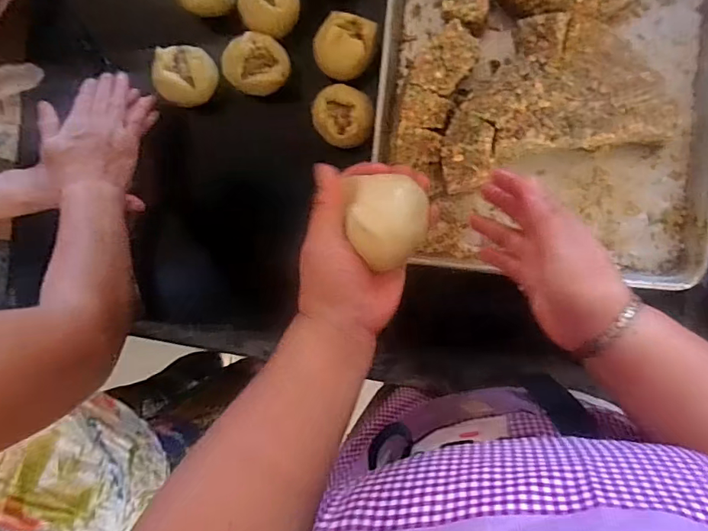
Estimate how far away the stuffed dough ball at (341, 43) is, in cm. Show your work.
Edge pixels: (345, 12), (346, 83)
Real size ~ 8.9 cm
Apparent size = sqrt((346 - 345)**2 + (83 - 12)**2) = 71 px
Focal length ~ 480 px
Distance from the camera = focal length * real size / apparent size = 480 * 8.9 / 71 = 60.2 cm
